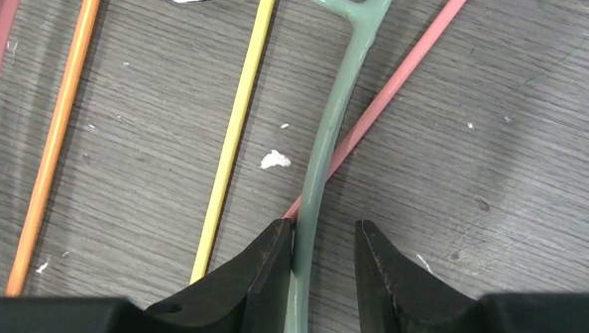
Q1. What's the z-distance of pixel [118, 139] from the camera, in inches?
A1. About 6.4 inches.

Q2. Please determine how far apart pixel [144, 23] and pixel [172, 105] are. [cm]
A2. About 3.0 centimeters.

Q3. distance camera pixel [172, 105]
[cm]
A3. About 15.8 centimeters.

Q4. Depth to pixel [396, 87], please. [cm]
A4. About 14.0 centimeters.

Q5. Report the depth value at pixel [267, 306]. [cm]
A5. About 9.1 centimeters.

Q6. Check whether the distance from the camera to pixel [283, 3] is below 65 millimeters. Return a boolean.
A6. False

